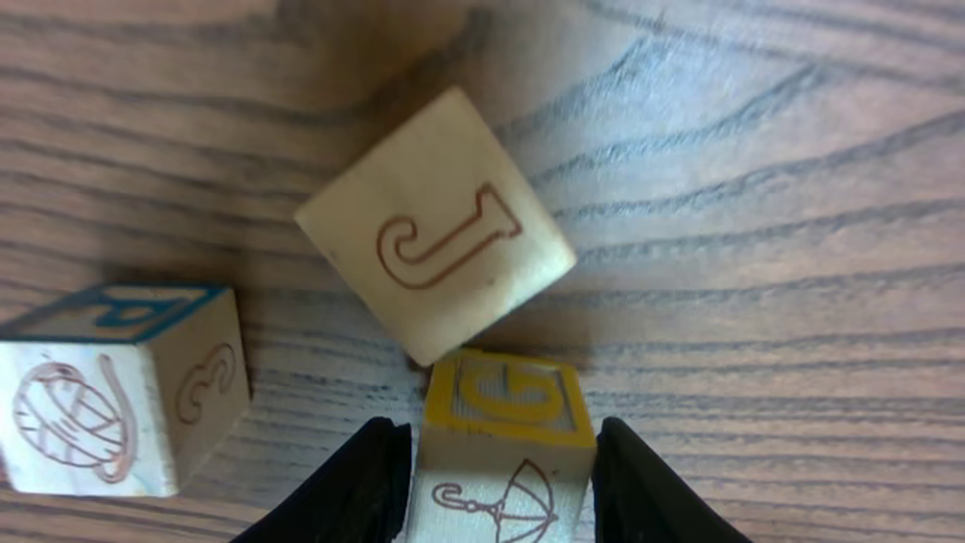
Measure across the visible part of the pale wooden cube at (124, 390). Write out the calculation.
True size: about 4.1 cm
Edge pixels: (124, 284), (124, 495)
Size in the image = 495 - 284 = 211 px
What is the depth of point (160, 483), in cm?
8.4
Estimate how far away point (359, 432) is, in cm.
8.4
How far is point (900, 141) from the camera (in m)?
0.091
